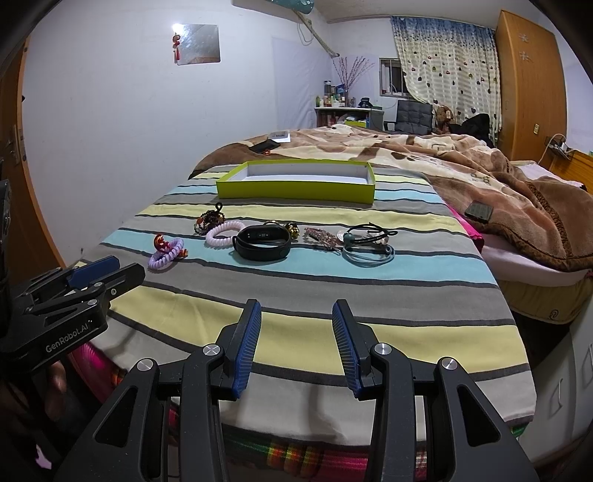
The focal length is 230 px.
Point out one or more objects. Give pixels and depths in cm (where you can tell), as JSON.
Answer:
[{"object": "black wristband", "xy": [264, 243]}, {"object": "lilac coil band", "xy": [165, 257]}, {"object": "sparkly clip", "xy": [321, 234], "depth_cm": 27.4}, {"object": "dark bead bracelet", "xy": [209, 220]}, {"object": "empty lime-green tray", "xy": [297, 191], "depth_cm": 36.5}, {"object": "dark remote", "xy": [479, 211], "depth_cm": 47.9}]

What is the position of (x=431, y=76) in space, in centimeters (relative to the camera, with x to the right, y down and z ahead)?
(153.9, -194.4, 165.2)

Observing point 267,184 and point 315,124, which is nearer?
point 267,184

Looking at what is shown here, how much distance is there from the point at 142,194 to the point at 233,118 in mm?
985

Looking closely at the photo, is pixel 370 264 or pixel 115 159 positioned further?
pixel 115 159

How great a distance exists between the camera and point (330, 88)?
2.418 meters

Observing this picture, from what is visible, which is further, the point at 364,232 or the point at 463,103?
the point at 463,103

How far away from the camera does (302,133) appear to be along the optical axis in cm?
123.8

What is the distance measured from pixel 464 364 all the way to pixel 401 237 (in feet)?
0.583

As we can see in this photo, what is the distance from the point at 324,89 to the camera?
2420 millimetres

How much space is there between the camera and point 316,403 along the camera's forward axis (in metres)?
0.117

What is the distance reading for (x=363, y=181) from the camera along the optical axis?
17.28 inches

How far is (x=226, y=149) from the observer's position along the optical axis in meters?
0.961

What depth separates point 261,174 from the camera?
0.508 m

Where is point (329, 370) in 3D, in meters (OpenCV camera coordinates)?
(0.023, 0.080, 0.135)

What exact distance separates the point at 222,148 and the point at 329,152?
0.505 meters

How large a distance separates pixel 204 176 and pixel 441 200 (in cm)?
56.1

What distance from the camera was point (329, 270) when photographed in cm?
22.5
